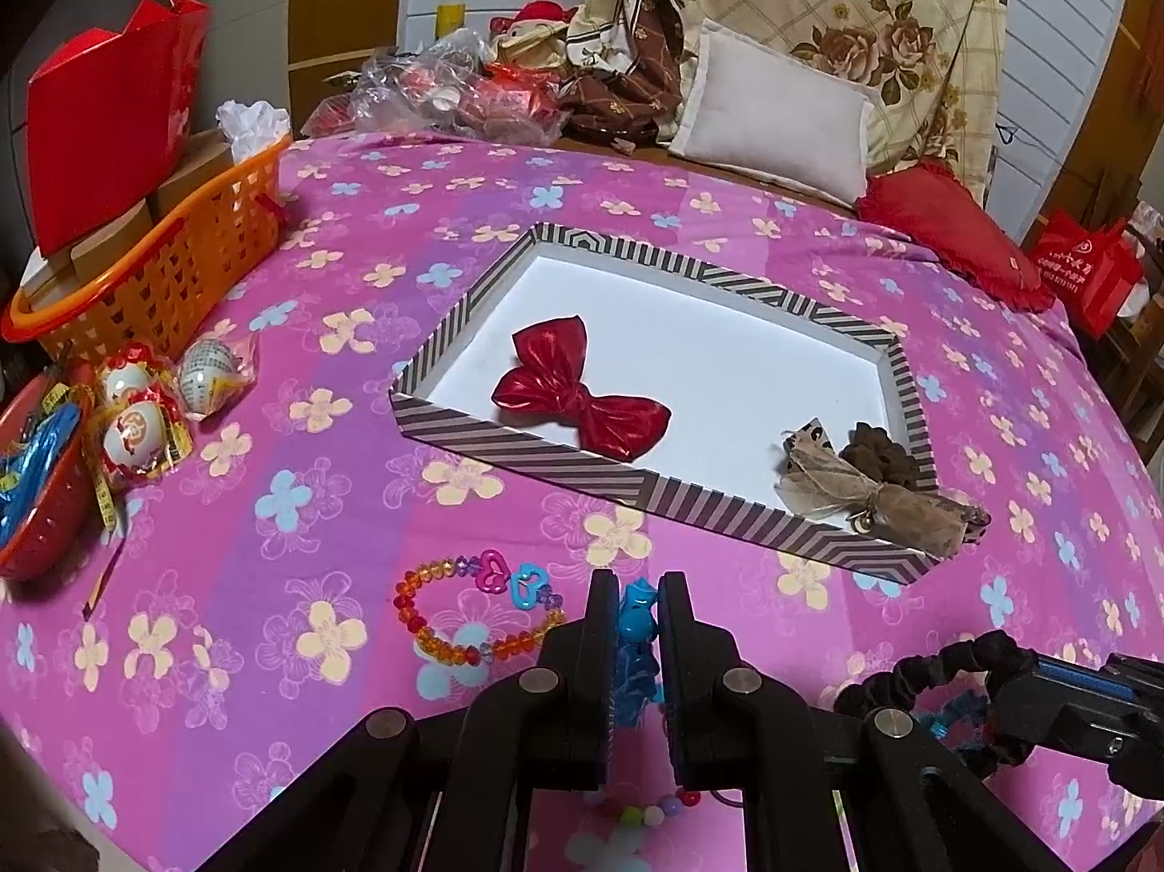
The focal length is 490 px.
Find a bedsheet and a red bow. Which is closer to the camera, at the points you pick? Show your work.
Bedsheet: at (242, 634), depth ≈ 18.0 cm
Red bow: at (616, 426), depth ≈ 28.1 cm
Depths: 18.0 < 28.1
Answer: bedsheet
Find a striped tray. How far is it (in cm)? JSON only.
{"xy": [736, 515], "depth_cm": 24.9}
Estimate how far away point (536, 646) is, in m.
0.215
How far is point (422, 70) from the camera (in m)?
0.627
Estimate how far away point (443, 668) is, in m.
0.199
